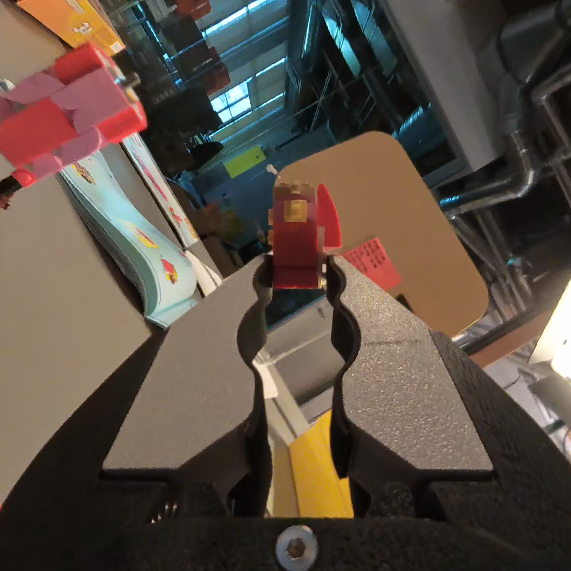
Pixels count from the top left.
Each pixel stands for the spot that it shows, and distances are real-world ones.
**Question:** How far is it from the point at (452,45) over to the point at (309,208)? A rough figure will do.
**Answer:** about 3.38 meters

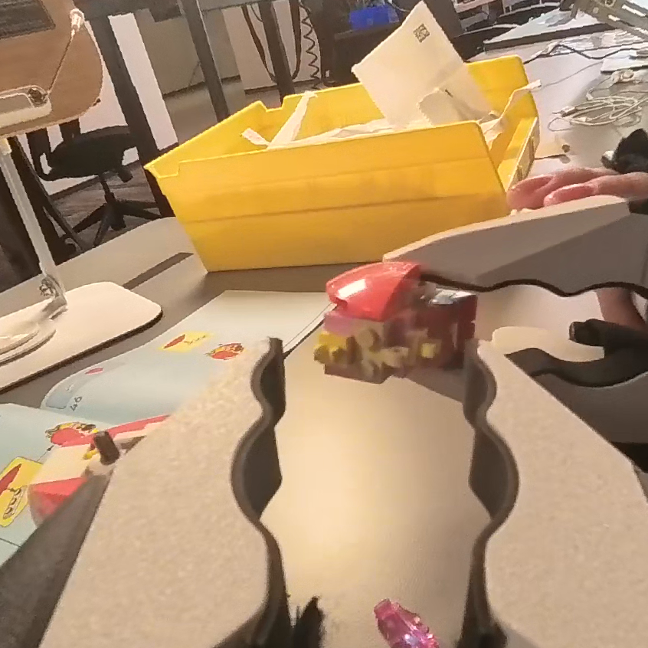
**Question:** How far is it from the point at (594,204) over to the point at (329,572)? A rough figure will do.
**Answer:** about 0.16 meters

